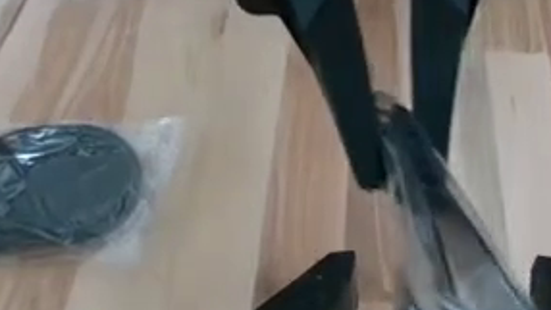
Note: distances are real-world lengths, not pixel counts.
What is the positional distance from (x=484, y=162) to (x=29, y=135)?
0.252 meters

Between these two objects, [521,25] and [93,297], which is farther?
[521,25]

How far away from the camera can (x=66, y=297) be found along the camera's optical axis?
0.319 metres

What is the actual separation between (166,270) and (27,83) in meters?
0.159

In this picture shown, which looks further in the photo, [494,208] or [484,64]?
[484,64]

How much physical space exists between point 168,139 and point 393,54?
0.152 meters

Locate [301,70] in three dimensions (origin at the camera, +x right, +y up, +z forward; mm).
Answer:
(18, 54, 400)

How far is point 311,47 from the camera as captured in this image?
0.128 metres

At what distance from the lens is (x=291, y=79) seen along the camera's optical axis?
39.6 cm

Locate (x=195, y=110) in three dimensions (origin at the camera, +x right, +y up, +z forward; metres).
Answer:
(-0.045, 0.026, 0.385)

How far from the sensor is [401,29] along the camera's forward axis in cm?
41.8

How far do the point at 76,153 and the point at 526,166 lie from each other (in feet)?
0.818

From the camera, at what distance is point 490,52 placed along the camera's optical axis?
0.401 metres

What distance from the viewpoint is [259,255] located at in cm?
32.4

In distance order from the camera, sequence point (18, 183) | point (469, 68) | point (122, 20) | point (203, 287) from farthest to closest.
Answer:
point (122, 20)
point (469, 68)
point (18, 183)
point (203, 287)

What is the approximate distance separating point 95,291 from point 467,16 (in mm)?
248

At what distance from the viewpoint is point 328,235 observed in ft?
1.077

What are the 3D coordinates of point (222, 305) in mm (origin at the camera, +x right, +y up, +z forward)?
(-24, -73, 309)

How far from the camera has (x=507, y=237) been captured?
0.319m

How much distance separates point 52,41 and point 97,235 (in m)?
0.155

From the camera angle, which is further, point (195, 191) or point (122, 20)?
point (122, 20)

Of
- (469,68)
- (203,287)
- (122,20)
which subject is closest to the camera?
(203,287)

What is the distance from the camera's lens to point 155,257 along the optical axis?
328mm
